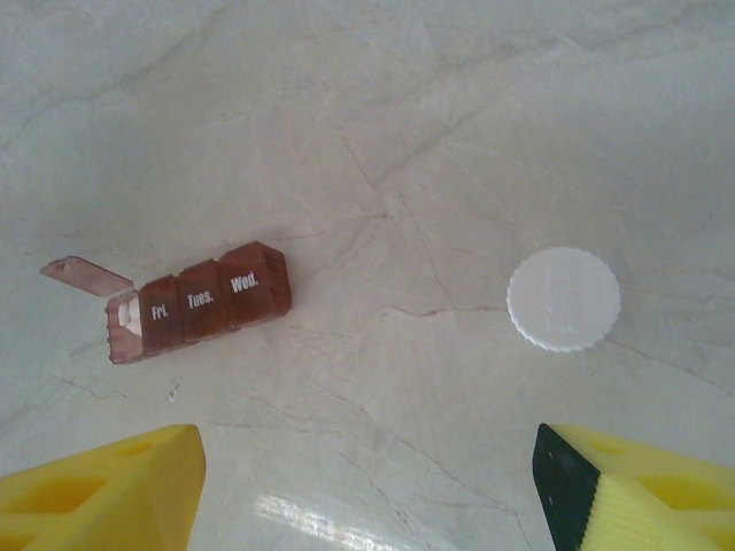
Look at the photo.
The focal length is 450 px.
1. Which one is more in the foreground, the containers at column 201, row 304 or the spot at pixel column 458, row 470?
spot at pixel column 458, row 470
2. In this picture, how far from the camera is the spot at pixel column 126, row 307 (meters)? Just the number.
0.256
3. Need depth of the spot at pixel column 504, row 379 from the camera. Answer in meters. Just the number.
0.192
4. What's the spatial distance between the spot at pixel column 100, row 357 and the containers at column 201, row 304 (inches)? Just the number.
4.3
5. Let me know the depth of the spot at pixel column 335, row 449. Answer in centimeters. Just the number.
21.6
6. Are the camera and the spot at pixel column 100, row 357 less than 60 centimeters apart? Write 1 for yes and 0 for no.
1
